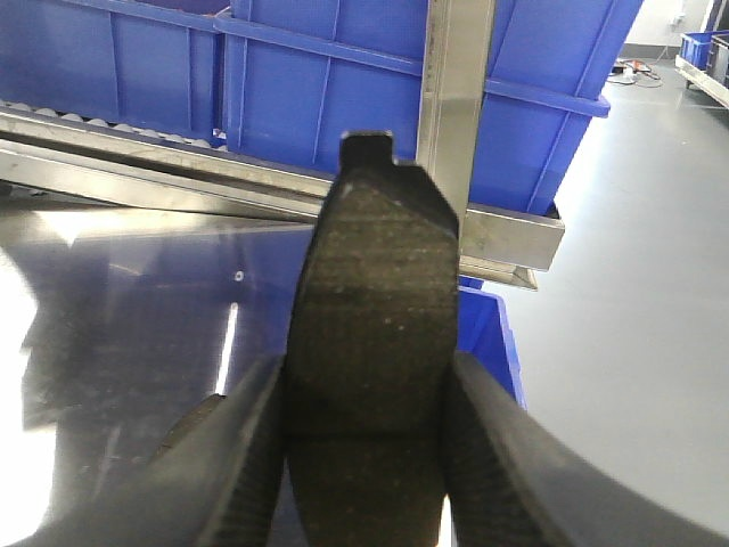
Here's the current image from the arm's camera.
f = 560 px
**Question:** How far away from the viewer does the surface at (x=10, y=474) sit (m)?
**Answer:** 0.380 m.

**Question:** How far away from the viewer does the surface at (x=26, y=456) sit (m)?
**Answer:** 0.392 m.

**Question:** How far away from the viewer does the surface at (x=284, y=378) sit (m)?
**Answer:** 0.111 m.

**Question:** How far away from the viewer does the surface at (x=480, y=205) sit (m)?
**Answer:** 0.733 m.

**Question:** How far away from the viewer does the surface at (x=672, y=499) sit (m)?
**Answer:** 1.373 m.

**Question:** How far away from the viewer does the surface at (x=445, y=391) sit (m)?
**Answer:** 0.115 m.

